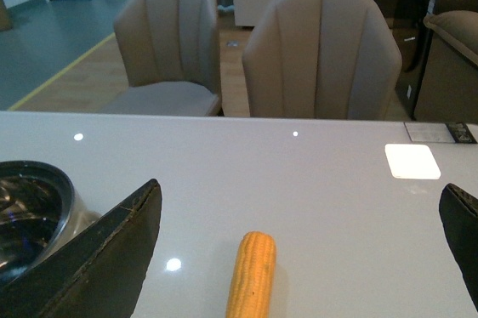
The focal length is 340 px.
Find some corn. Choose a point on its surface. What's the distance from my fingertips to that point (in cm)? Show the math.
Where the fingertips would meet: at (299, 193), depth ≈ 10.0 cm
Corn: at (256, 258), depth ≈ 41.3 cm
Forward = object depth - fingertip depth = 41.3 - 10.0 = 31.3 cm
Right of the fingertips ≈ -2.7 cm
Down from the fingertips ≈ 14.9 cm
Total distance = sqrt(forward^2 + right^2 + down^2) = sqrt(31.3^2 + (-2.7)^2 + 14.9^2) = 34.8 cm
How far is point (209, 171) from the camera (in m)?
0.646
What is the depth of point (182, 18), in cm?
130.7
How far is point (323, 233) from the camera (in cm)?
51.8
